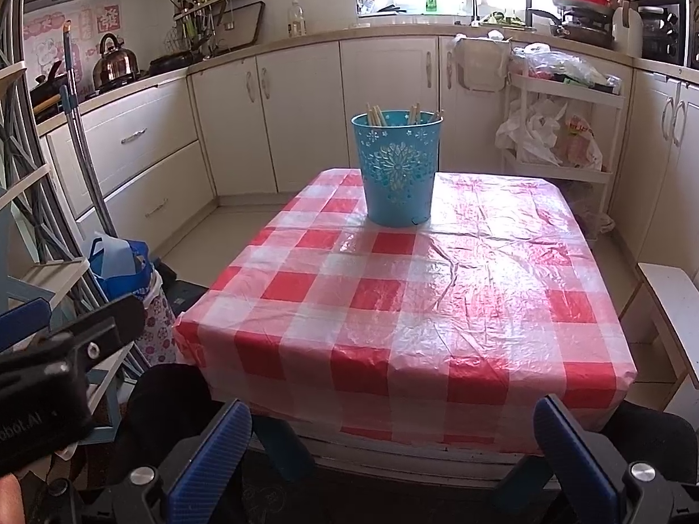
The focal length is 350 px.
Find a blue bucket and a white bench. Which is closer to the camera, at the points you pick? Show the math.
Blue bucket: at (396, 169), depth ≈ 45.4 cm
White bench: at (691, 321), depth ≈ 55.4 cm
Compare the depths: 45.4 < 55.4
Closer to the camera: blue bucket
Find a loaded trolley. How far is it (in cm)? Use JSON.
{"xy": [561, 117], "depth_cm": 87.6}
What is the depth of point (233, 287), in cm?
40.9
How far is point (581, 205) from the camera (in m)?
1.109
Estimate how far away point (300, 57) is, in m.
1.094
